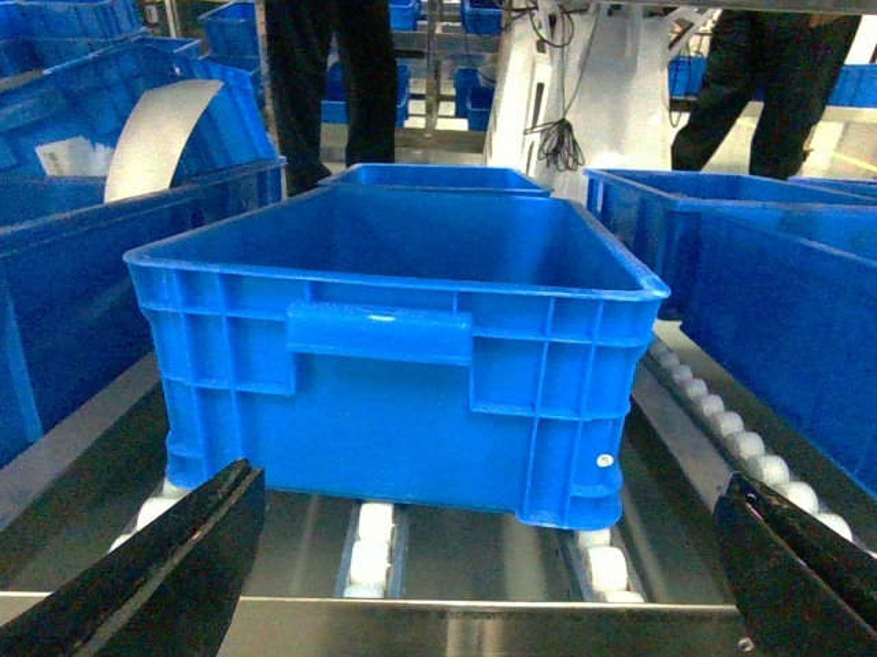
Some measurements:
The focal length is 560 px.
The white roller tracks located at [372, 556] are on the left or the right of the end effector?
Left.
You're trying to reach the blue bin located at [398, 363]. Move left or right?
Left.
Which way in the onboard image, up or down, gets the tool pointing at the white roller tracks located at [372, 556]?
Down.
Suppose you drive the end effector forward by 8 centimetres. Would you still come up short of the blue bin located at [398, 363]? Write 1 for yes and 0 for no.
1
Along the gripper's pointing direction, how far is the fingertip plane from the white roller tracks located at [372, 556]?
14.4 centimetres.
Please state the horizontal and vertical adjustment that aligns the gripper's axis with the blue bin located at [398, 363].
3.7 centimetres left, then 10.3 centimetres down.
